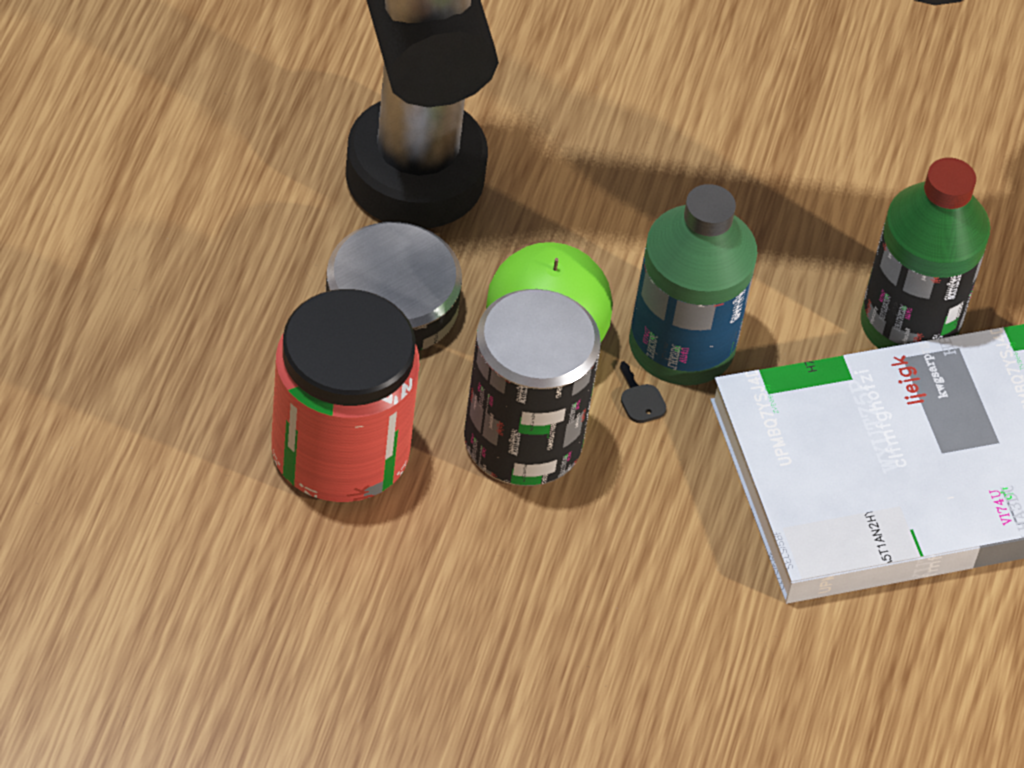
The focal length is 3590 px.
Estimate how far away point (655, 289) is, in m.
2.202
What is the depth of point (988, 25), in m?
2.465
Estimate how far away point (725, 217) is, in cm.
216.2
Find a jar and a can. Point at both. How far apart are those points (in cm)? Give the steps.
Jar: pixel (344, 395), depth ≈ 209.5 cm
Can: pixel (402, 274), depth ≈ 224.8 cm
Offset in the image plane ≈ 8.1 cm
Depth offset = 224.8 − 209.5 = 15.3 cm
Total distance = √(offset in the image plane² + depth offset²) = √(8.1² + 15.3²) = 17.3 cm
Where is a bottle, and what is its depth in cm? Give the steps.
Location: (926, 259)
Edge pixels: (879, 242), (978, 271)
Apparent span = √((978 − 879)² + (271 − 242)²) = 103 px
Real span ≈ 6.4 cm
Distance from the camera = focal length × real span ÷ apparent span = 3590 × 6.4 ÷ 103 = 223.1 cm
